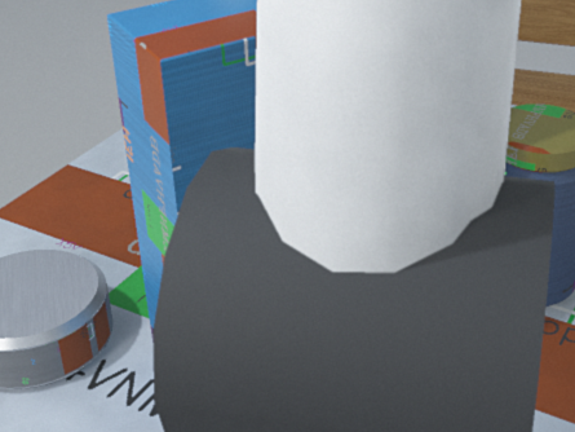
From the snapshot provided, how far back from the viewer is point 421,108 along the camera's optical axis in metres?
0.257

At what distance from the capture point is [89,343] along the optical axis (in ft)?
1.782

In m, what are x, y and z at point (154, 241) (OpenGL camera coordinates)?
(-0.065, -0.012, -0.489)

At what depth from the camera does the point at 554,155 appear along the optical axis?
51.0 cm

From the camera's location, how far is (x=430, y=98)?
0.257 metres

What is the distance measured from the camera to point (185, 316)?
0.285 m

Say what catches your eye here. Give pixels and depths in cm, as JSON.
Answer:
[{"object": "can", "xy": [29, 318], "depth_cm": 53.3}]

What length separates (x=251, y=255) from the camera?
0.283 metres

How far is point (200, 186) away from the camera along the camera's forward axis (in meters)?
0.299

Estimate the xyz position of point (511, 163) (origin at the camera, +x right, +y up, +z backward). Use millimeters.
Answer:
(121, 28, -523)

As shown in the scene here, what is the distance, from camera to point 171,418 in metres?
0.299
